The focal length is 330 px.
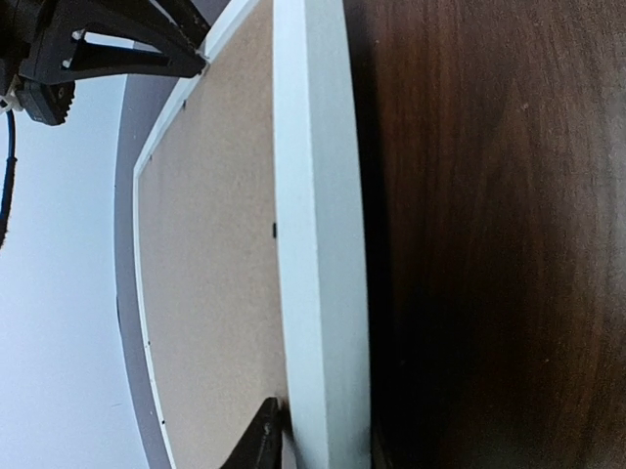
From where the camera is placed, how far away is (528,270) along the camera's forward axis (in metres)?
0.080

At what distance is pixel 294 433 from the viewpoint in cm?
8.2

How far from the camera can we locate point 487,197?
8.8cm

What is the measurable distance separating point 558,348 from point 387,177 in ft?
0.259

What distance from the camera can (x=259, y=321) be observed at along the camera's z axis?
4.72 inches

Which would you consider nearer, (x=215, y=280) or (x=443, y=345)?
(x=443, y=345)

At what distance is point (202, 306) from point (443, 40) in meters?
0.166

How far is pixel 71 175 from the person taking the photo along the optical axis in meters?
0.477

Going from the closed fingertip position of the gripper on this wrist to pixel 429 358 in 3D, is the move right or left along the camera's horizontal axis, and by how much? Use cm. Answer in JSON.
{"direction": "right", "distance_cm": 3.6}

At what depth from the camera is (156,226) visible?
9.90 inches

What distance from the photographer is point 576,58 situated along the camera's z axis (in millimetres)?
63

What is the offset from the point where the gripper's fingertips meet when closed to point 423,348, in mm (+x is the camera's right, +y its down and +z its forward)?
(34, -18, 12)

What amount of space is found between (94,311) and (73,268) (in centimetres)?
9.2

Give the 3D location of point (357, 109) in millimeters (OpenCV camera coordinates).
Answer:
(14, -52, 120)

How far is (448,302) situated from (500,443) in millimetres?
52

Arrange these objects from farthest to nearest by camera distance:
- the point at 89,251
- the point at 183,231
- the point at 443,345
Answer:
the point at 89,251 → the point at 183,231 → the point at 443,345

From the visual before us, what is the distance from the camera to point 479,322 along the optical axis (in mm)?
90

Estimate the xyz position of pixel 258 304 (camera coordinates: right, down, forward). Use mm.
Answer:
(-23, 22, 119)

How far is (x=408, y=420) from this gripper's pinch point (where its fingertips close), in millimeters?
37

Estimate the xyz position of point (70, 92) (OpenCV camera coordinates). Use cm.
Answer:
(-16.7, -10.1, 15.9)

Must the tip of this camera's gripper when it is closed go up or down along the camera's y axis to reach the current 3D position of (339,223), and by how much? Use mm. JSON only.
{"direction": "up", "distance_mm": 58}

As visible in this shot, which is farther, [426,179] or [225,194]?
[225,194]

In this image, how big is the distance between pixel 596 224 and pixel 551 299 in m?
0.024

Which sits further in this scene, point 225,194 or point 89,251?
point 89,251

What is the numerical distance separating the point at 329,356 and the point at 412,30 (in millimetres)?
112

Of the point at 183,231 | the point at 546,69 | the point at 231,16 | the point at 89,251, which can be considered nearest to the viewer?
the point at 546,69

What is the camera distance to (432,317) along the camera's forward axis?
102mm
